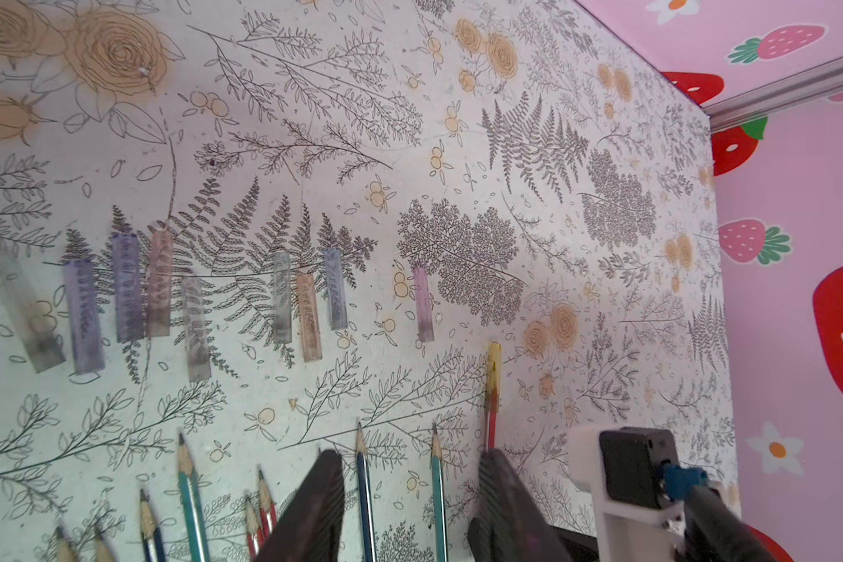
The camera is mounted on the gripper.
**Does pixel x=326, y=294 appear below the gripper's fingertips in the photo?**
No.

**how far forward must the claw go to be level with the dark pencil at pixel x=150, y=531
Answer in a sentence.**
Measured along the approach axis, the fingertips are short of the dark pencil at pixel x=150, y=531 by 3.8 centimetres.

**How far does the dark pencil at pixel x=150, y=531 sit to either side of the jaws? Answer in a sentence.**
With respect to the gripper tips, the lateral displacement of the dark pencil at pixel x=150, y=531 is 11.7 centimetres left.

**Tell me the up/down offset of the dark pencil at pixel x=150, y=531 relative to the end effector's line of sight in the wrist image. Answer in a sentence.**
Aligning the fingers with the dark pencil at pixel x=150, y=531, as seen in the wrist camera, takes a vertical move of 9.7 centimetres down.

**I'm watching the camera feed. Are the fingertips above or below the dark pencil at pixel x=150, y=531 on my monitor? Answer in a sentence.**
The fingertips appear above the dark pencil at pixel x=150, y=531 in the picture.

